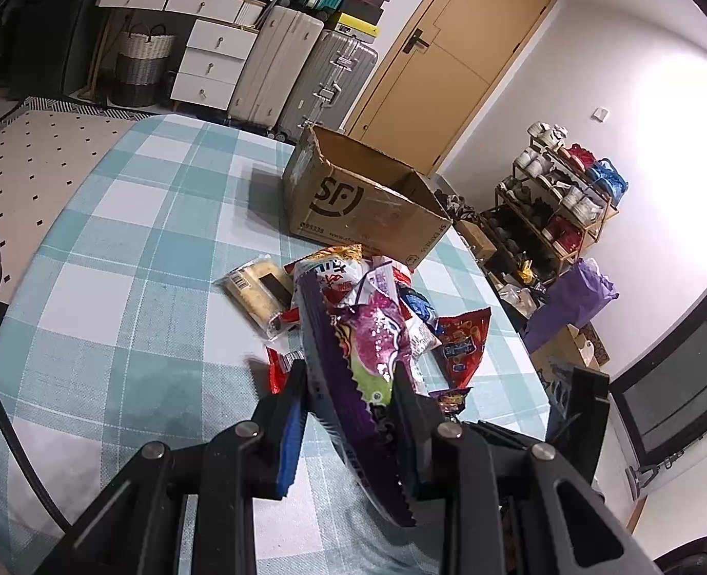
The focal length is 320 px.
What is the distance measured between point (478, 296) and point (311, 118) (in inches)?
60.01

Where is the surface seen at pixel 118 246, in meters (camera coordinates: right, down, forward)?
(-0.232, -0.041, 0.246)

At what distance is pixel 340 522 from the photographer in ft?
0.62

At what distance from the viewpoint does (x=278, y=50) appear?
4.156 ft

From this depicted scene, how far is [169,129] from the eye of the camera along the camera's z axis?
428 millimetres

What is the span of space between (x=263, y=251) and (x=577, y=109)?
2.36 m

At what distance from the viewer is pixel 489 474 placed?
58mm

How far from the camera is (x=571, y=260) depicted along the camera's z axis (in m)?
1.44

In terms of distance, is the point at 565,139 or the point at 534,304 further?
the point at 565,139

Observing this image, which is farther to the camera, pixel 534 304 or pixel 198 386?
pixel 534 304

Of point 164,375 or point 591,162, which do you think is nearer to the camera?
point 164,375

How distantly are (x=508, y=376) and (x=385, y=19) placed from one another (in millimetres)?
2286

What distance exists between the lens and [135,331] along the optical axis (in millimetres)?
209

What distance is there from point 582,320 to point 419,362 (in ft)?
4.67

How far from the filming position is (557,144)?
1.43 metres

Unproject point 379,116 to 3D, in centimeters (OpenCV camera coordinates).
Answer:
(20.5, -132.4, 219.5)

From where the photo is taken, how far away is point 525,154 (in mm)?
1579

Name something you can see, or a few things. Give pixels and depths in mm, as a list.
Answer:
- shoe rack [555,201]: 1534 mm
- checked table [116,253]: 240 mm
- purple candy bag [372,346]: 110 mm
- yellow pack [254,285]: 286 mm
